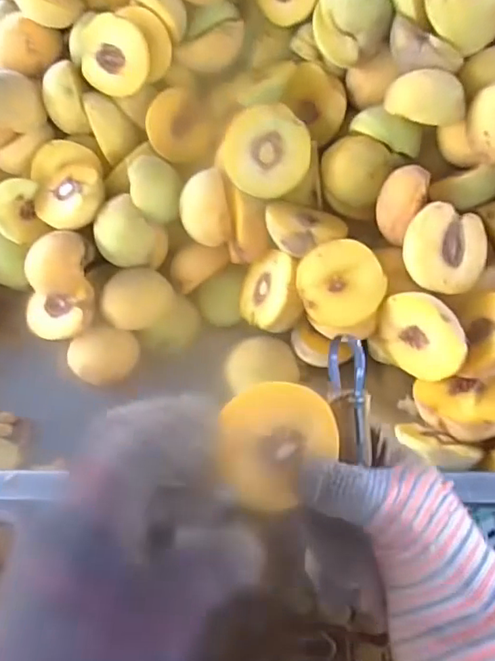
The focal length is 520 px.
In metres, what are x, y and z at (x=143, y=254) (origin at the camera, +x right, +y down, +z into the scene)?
(-0.096, -0.070, 0.478)

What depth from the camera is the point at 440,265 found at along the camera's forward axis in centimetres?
39.4

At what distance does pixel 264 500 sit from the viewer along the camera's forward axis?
0.865ft

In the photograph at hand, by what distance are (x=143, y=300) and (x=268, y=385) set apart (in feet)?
0.80

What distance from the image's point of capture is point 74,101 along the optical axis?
0.49 m

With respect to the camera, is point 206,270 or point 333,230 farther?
point 206,270

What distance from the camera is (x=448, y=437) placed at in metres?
0.39

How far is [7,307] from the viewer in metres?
0.54

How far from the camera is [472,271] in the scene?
1.343 feet

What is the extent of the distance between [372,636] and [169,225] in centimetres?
38.2

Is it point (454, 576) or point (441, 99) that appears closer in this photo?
point (454, 576)

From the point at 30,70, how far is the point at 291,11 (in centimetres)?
26.3

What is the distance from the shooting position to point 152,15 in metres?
0.48

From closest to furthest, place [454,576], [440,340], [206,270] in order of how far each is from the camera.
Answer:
1. [454,576]
2. [440,340]
3. [206,270]

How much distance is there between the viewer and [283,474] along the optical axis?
0.874 feet

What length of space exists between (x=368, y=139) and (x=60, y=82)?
0.29 meters

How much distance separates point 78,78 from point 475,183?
37.0 centimetres

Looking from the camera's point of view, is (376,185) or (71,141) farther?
(71,141)

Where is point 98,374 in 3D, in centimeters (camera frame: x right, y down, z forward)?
(-13.5, 4.0, 47.2)

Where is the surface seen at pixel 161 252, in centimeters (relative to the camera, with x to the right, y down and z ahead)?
(-8.2, -7.4, 49.7)

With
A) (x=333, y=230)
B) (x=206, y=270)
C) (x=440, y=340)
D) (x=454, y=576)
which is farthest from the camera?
(x=206, y=270)

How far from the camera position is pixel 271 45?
1.692ft

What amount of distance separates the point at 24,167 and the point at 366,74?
0.34m
